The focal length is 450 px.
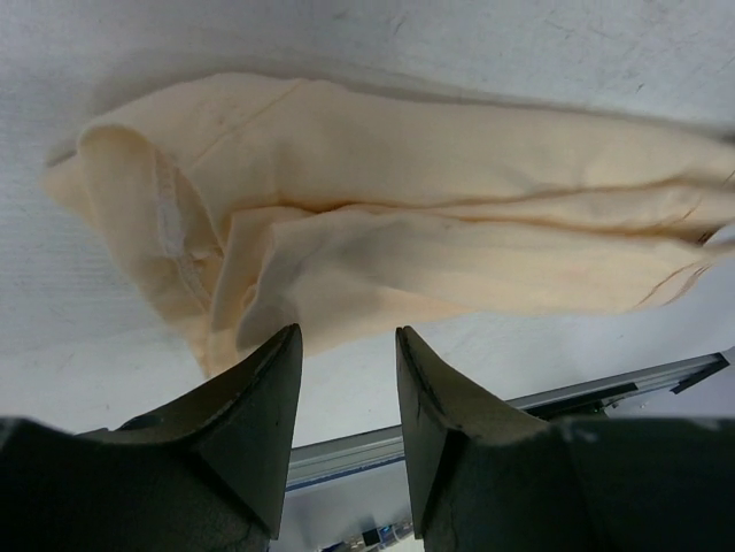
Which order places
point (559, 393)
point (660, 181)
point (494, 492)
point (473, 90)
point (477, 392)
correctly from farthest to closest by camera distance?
point (559, 393)
point (660, 181)
point (473, 90)
point (477, 392)
point (494, 492)

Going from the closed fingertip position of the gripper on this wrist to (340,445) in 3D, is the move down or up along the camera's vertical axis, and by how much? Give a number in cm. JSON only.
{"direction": "down", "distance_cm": 10.8}

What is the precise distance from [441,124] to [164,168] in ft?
0.233

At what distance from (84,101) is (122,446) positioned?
7.7 cm

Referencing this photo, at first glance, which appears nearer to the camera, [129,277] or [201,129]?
[201,129]

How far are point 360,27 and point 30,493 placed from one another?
3.80 inches

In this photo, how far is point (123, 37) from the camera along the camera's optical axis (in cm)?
8.2

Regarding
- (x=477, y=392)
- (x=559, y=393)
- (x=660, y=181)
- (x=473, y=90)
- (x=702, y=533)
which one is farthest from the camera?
(x=559, y=393)

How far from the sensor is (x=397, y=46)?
10.2cm

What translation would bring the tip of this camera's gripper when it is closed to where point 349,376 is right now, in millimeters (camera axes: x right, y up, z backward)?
(-3, -34, -91)

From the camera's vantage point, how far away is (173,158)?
101 millimetres

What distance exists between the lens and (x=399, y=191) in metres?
0.131

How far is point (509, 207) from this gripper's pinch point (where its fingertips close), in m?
0.068

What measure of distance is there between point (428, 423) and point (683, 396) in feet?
2.729

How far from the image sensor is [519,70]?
11.9 cm

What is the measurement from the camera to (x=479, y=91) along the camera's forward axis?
0.393ft

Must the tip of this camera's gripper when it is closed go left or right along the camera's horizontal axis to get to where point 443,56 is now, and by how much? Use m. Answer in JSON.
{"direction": "right", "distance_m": 0.024}

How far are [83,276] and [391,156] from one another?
91 millimetres

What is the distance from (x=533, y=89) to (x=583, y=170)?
0.040 m

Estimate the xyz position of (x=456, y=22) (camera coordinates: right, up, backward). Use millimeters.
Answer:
(21, 59, -102)

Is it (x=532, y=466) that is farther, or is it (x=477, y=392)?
(x=477, y=392)

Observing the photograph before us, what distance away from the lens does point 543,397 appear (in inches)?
17.51

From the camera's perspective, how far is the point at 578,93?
5.25 inches

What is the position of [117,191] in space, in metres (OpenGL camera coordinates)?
(-0.057, 0.021, -0.103)

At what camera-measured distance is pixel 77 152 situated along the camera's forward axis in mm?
94

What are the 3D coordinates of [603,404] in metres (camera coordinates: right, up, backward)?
(0.301, -0.155, -0.565)

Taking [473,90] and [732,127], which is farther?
[732,127]
